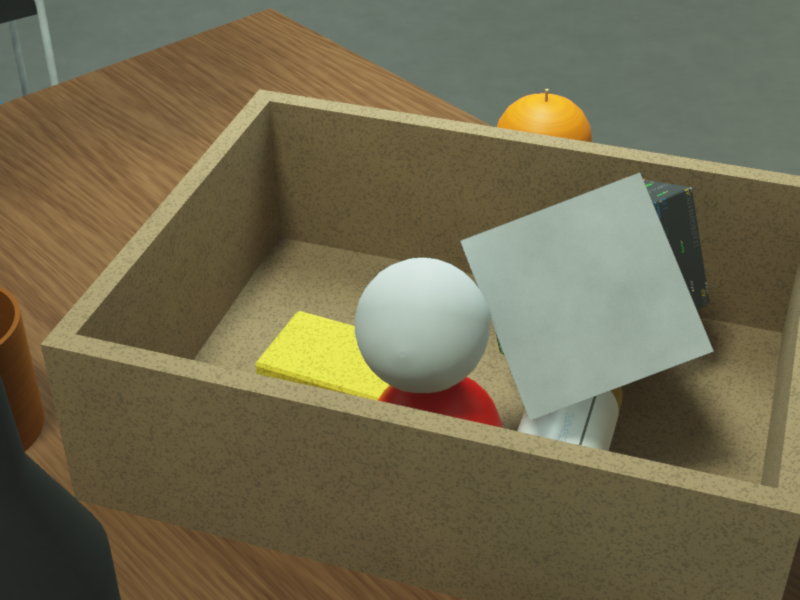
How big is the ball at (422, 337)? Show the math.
True size ≈ 7.2 cm
Endpoints: (422, 258), (422, 392)
Apparent size = 392 − 258 = 134 px
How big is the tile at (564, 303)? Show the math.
True size ≈ 10.7 cm
Endpoints: (495, 331), (676, 261)
Apparent size = √((676 − 495)² + (331 − 261)²) = 194 px
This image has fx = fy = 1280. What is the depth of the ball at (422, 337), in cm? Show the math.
Depth = focal length × true size ÷ apparent size = 1280 × 7.2 ÷ 134 = 68.8 cm
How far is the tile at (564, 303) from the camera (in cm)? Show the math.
Depth = focal length × true size ÷ apparent size = 1280 × 10.7 ÷ 194 = 70.6 cm
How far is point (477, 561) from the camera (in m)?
0.680
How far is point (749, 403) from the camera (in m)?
0.823
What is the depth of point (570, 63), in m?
2.525
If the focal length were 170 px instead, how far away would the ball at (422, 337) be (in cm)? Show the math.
Depth = focal length × true size ÷ apparent size = 170 × 7.2 ÷ 134 = 9.1 cm
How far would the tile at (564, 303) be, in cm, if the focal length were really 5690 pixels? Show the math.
Depth = focal length × true size ÷ apparent size = 5690 × 10.7 ÷ 194 = 313.8 cm
